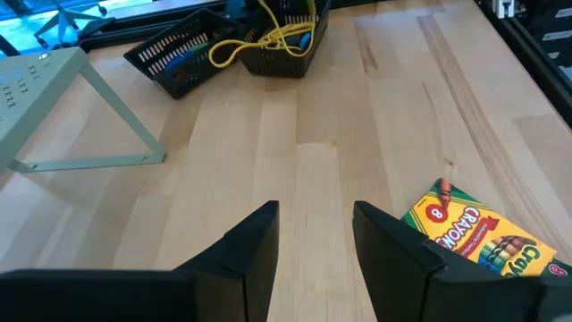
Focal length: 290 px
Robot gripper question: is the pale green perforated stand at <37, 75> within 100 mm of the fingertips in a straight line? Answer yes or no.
No.
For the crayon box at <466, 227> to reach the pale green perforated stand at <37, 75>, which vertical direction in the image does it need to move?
Up.
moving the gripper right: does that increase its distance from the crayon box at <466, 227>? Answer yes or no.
No.
